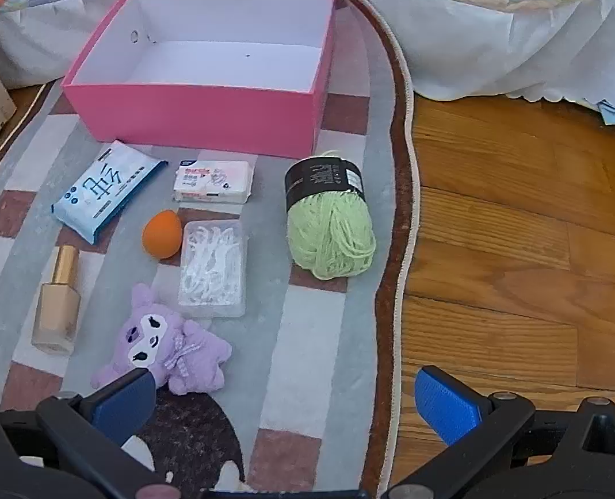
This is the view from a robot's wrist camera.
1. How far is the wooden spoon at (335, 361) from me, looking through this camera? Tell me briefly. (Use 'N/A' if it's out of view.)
N/A
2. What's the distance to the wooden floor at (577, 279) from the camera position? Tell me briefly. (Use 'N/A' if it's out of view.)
It's 0.421 meters away.
